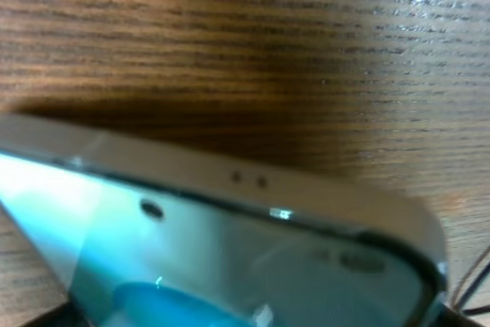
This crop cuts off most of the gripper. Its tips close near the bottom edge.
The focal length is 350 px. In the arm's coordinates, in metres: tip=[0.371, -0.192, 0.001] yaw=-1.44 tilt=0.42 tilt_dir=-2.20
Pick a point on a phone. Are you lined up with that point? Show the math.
Phone: at (253, 273)
Spot straight below the gripper: (233, 267)
Gap right in the image: about -0.001 m
Gap up in the image: about 0.031 m
Image right, in the arm's axes = (cos(yaw), sin(yaw)) = (cos(-1.44), sin(-1.44)) = (0.130, -0.991)
Image up, in the arm's axes = (-sin(yaw), cos(yaw)) = (0.991, 0.130)
Move = gap right * image right + gap up * image up = -0.001 * (0.130, -0.991) + 0.031 * (0.991, 0.130) = (0.031, 0.005) m
Target = tip + move = (0.371, -0.192) + (0.031, 0.005) = (0.402, -0.187) m
Length of the move = sqrt(0.031^2 + 0.005^2) = 0.031 m
Lined up (within 0.02 m)? 0.031 >= 0.02, so no
